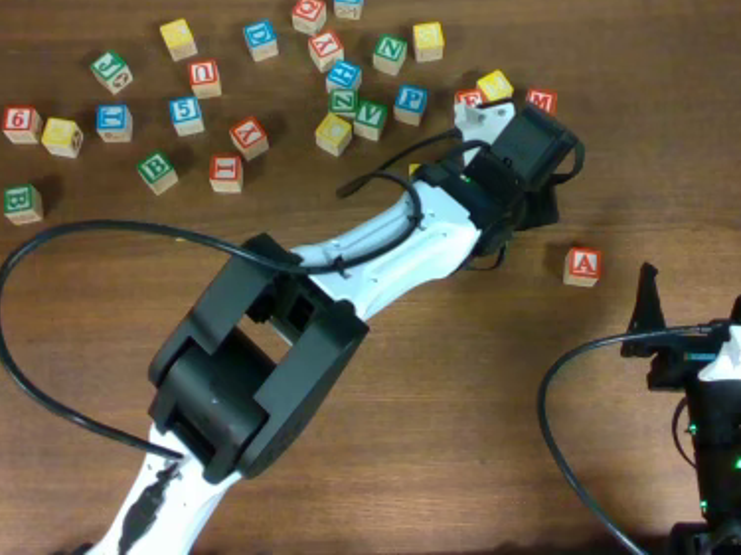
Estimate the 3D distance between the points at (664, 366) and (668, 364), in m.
0.007
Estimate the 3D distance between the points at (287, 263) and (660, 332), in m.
0.335
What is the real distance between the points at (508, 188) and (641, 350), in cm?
16.9
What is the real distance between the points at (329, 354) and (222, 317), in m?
0.070
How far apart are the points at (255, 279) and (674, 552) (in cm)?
41.8
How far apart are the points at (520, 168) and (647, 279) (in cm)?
14.4
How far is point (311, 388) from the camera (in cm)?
51.5
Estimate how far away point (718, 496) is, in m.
0.667
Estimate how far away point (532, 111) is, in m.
0.731
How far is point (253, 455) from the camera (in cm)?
52.4
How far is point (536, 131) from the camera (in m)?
0.729
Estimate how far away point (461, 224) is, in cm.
65.5
